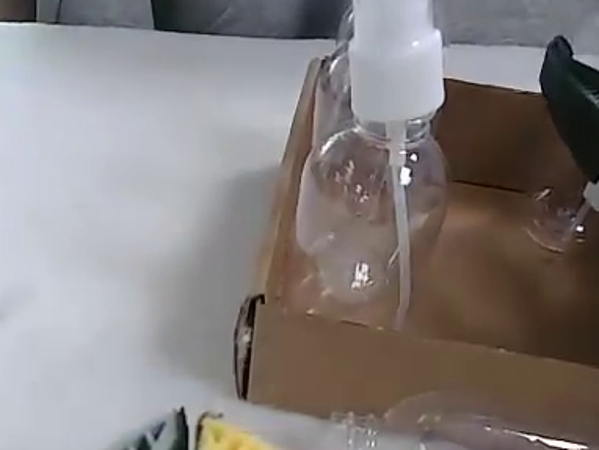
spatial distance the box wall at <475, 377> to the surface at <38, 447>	15.8 cm
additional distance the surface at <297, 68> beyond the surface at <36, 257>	13.5 cm
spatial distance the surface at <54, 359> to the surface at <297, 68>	25.3 cm
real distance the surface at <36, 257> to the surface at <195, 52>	19.9 cm
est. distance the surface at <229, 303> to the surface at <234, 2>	31.3 cm
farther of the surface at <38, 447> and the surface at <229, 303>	The surface at <229, 303>
